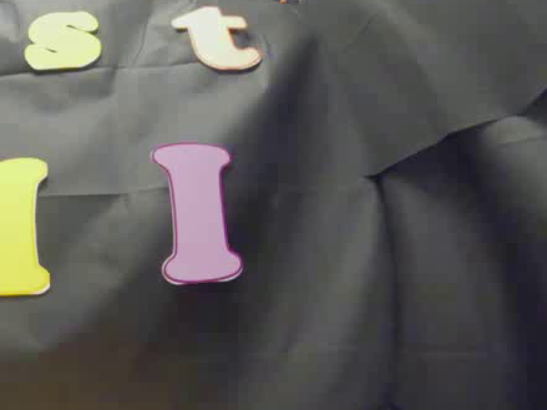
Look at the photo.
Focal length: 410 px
[INFO] estimated depth of pixel <236, 333>: 71.7 cm.
[INFO] pixel <339, 82> z distance from camera: 106.7 cm.
[INFO] greater camera distance (pixel <50, 114>, pixel <327, 67>): Pixel <327, 67>.
[INFO] pixel <146, 25>–pixel <41, 173> distance: 58.4 cm.
